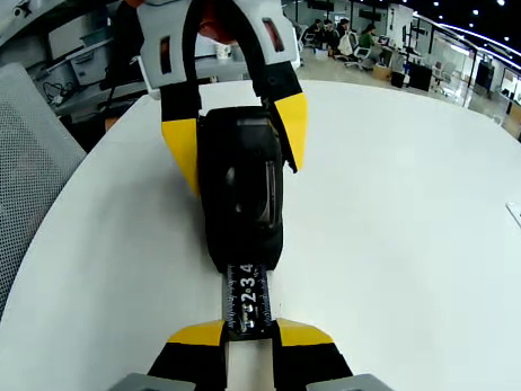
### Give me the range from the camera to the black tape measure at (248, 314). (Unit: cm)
11.6 cm

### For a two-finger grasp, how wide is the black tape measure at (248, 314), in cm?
2.3 cm

